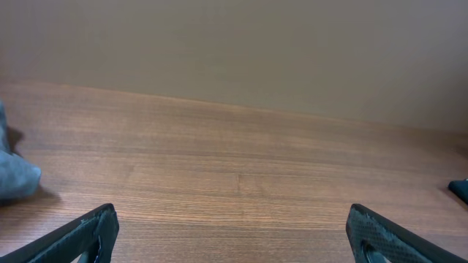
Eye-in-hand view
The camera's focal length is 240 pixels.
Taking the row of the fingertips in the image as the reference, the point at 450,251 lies below it.
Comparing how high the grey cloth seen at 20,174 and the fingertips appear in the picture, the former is higher.
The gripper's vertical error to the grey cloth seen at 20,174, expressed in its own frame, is 8 centimetres down.
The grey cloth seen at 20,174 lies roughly 28 centimetres from the fingertips.
